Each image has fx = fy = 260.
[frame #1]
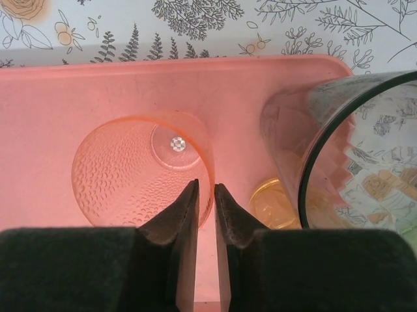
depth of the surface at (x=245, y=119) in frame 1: 22 cm.
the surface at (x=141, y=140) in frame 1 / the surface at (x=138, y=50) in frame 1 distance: 7 cm.
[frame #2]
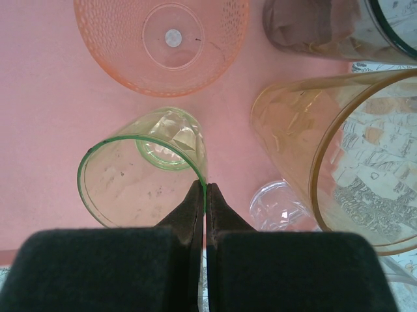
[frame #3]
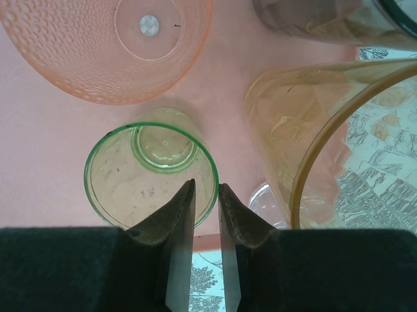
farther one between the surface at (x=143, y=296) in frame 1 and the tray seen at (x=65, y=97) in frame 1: The tray seen at (x=65, y=97) in frame 1.
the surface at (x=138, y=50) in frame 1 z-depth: 21 cm.
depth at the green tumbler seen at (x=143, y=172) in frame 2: 19 cm.
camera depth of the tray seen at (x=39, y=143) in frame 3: 21 cm.
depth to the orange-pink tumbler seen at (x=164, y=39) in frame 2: 20 cm.
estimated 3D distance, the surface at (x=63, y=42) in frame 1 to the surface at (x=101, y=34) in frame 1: 3 cm.
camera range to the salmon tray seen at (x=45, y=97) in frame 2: 21 cm.
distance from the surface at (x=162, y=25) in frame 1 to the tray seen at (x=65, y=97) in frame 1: 10 cm.
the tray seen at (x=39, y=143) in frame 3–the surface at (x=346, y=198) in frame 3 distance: 28 cm.
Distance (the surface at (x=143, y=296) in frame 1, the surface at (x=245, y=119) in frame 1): 19 cm.
